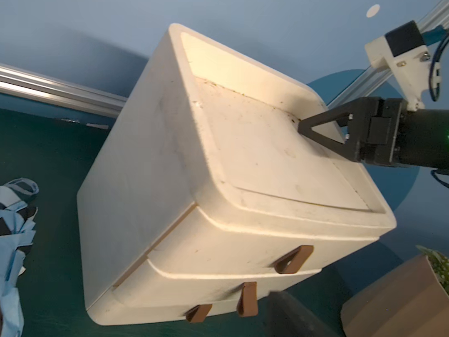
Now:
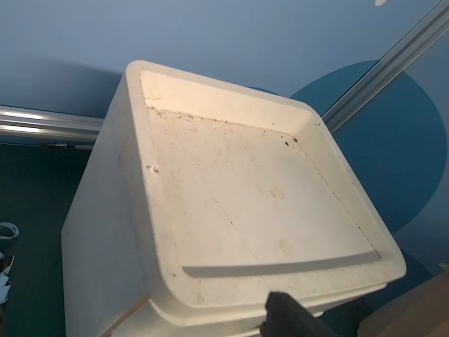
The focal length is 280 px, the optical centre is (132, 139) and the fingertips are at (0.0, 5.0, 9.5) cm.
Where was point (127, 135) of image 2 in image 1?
[170, 80]
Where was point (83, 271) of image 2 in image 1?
[109, 217]
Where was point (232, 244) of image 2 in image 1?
[259, 178]
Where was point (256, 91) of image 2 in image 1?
[272, 69]
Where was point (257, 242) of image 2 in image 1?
[278, 182]
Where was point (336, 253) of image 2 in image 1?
[339, 204]
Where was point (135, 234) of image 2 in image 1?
[178, 157]
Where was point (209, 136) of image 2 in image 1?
[231, 101]
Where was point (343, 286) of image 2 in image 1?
[350, 223]
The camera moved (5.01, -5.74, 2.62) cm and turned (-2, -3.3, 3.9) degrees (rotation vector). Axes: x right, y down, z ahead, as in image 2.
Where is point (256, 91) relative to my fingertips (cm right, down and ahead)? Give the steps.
Same point in image 1: (272, 69)
Lens distortion: small
Without the rotation = (272, 69) rotated by (2, 3.3, -3.9) degrees = (289, 46)
Shift in y = 46 − 91 = -45 px
Pixels from centre = 46 − 139 = -93 px
Depth = (focal length × move down − pixels from centre × move ahead) ÷ shift = (280 × (-5.74) − (-93) × 2.62) ÷ (-45) = (-1607.2 − (-243.66)) ÷ (-45) = -1363.54 ÷ (-45) = 30.3 cm
Right of the camera ≈ 13.4 cm
Down from the camera ≈ -4.9 cm
Offset = (right, down, depth) − fingertips = (13.4, -4.9, 30.3) − (0.0, 5.0, 9.5) = (13.4, -9.9, 20.8) cm
If I closed now, would that point be between the fingertips? no
